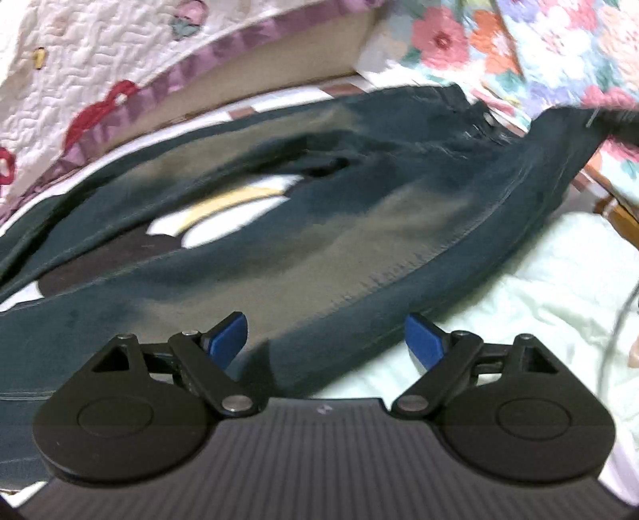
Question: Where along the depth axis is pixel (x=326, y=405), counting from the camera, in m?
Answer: 0.063 m

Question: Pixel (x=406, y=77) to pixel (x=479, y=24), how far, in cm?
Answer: 22.8 cm

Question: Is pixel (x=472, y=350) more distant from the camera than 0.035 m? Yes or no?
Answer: yes

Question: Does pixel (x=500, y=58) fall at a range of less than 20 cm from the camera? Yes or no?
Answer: no

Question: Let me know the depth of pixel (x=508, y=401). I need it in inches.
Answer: 2.2 in

